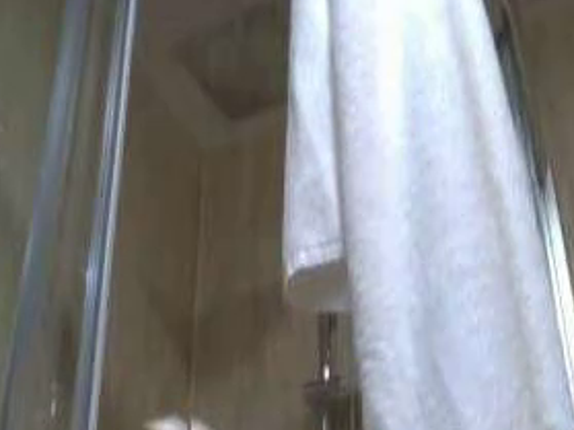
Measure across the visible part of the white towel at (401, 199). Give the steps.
Real size ≈ 23.5 cm
Edges: (285, 222), (528, 176)
Apparent size = sqrt((528 - 285)^2 + (222 - 176)^2) = 247 px
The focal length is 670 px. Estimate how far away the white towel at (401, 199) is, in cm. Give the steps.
Distance from the camera = focal length * real size / apparent size = 670 * 23.5 / 247 = 63.7 cm
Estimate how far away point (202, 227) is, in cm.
176.3
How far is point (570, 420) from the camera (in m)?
0.539
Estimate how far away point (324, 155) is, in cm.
67.2
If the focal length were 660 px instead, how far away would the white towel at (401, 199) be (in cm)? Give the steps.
Distance from the camera = focal length * real size / apparent size = 660 * 23.5 / 247 = 62.8 cm
